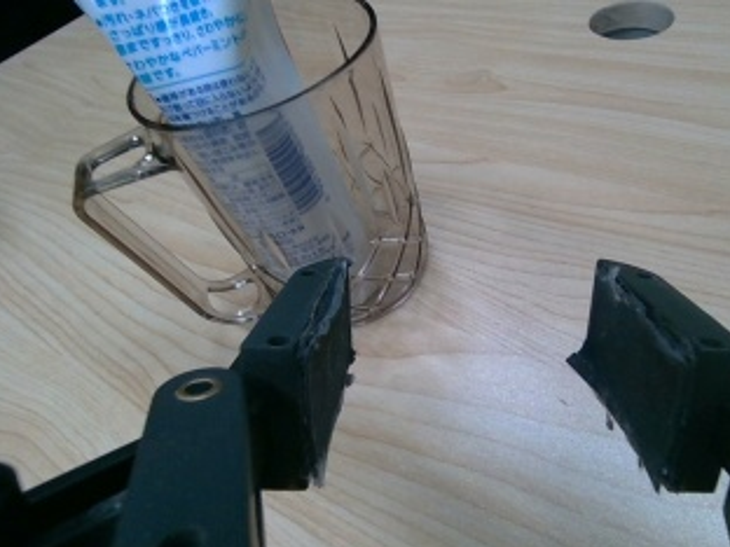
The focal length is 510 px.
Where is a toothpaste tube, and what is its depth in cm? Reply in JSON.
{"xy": [202, 47], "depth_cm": 12.0}
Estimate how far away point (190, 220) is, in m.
0.270
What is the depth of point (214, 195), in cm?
15.0
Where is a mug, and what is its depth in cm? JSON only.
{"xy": [293, 169], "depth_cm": 14.1}
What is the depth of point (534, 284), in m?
0.201
